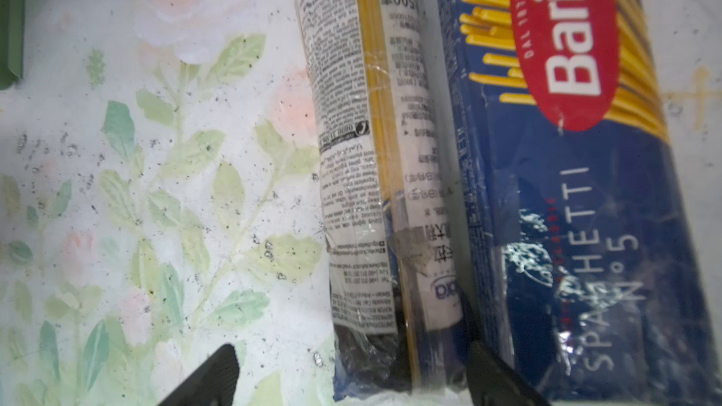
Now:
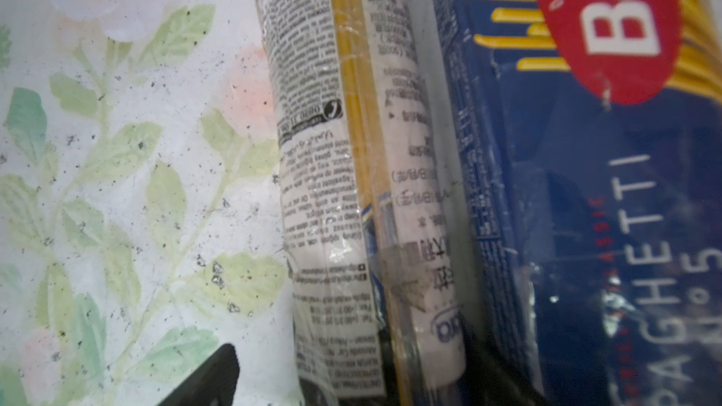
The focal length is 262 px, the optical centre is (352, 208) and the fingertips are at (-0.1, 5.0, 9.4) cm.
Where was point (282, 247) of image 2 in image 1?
[319, 230]
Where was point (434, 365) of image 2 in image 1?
[432, 314]
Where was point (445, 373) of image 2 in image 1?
[441, 321]
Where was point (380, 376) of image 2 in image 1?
[393, 319]
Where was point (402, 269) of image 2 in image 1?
[410, 246]
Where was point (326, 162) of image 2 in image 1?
[357, 167]
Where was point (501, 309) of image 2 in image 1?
[481, 277]
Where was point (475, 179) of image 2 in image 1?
[467, 181]
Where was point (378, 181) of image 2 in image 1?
[395, 182]
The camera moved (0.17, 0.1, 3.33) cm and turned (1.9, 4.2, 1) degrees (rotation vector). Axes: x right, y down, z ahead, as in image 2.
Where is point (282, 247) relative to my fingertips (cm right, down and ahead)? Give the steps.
In image 1: (319, 230)
Lens distortion: small
Without the rotation = (319, 230) rotated by (-1.9, -4.2, -1) degrees = (300, 240)
Parallax in x = 300 - 282 = 18 px
Pixels from centre = 300 - 352 = -52 px
Depth = (focal length × move right - pixels from centre × move ahead) / parallax = (262 × 0.17 - (-52) × 3.33) / 18 = (44.54 - (-173.16)) / 18 = 217.7 / 18 = 12.1 cm
Right of the camera = (x - centre x) × depth / focal length = (282 - 352) × 12.1 / 262 = -3.2 cm
Down from the camera = (y - centre y) × depth / focal length = (247 - 208) × 12.1 / 262 = 1.8 cm
From the fingertips = (right, down, depth) - fingertips = (-3.2, 1.8, 12.1) - (-0.1, 5.0, 9.4) = (-3.1, -3.2, 2.7) cm
Between the fingers? no
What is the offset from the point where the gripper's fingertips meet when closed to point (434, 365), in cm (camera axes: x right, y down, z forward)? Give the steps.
In image 1: (432, 314)
Lens distortion: small
Without the rotation = (432, 314) rotated by (-1.9, -4.2, -1) degrees = (414, 321)
Parallax in y = 321 - 365 = -44 px
Pixels from centre = 321 - 208 = 113 px
Depth = (focal length × move down - pixels from centre × move ahead) / parallax = (262 × 0.1 - 113 × 3.33) / (-44) = (26.2 - 376.29) / (-44) = -350.09 / (-44) = 8.0 cm
Right of the camera ≈ 2.5 cm
Down from the camera ≈ 4.4 cm
From the fingertips = (right, down, depth) - fingertips = (2.5, 4.4, 8.0) - (-0.1, 5.0, 9.4) = (2.6, -0.6, -1.4) cm
Between the fingers? maybe
